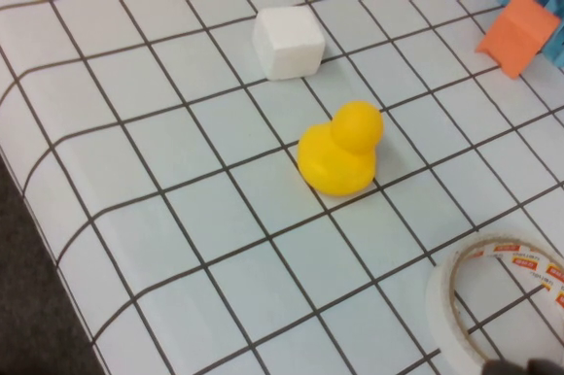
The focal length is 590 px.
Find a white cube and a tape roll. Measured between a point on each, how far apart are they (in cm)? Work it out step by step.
White cube: pixel (288, 41), depth ≈ 35.9 cm
Tape roll: pixel (513, 302), depth ≈ 33.6 cm
Difference in the image plane ≈ 20.2 cm
Depth difference = 35.9 - 33.6 = 2.3 cm
Total distance = sqrt(difference in the image plane^2 + depth difference^2) = sqrt(20.2^2 + 2.3^2) = 20.3 cm
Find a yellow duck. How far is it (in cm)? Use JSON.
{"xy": [340, 150], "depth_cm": 32.9}
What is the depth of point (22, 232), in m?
1.18
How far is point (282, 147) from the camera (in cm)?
35.2
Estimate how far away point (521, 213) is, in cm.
36.8
